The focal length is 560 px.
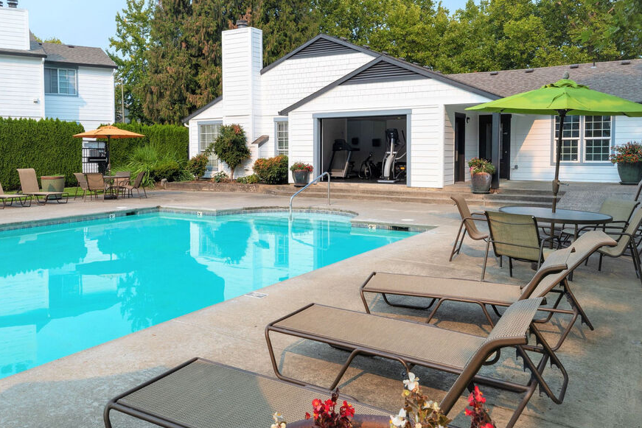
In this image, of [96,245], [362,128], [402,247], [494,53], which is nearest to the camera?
[402,247]

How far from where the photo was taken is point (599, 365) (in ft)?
12.3

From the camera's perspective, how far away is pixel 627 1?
19.6 ft

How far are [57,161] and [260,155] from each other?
700cm

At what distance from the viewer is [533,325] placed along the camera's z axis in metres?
2.91

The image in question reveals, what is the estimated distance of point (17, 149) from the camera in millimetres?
17462

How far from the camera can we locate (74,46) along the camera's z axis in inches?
1027

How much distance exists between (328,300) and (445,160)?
12.1 metres

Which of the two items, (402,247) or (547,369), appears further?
(402,247)

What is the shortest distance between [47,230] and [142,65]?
31.1m

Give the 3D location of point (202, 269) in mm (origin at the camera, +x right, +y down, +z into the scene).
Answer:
(-1819, 846, 8503)

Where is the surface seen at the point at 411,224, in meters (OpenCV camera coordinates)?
(1.73, 0.20, 10.83)

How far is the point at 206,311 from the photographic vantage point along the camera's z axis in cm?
496

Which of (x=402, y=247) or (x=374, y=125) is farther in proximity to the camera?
(x=374, y=125)

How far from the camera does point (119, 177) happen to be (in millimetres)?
16434

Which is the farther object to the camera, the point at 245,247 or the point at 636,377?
the point at 245,247

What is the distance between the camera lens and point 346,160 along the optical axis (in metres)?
22.1

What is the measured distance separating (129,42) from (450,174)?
3089cm

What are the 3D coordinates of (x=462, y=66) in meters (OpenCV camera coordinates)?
(7.96, -8.31, 32.08)

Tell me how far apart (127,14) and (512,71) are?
2863 cm

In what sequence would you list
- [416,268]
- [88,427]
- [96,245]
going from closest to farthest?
[88,427]
[416,268]
[96,245]

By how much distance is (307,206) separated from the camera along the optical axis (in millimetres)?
14197

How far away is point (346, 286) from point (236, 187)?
46.2 ft
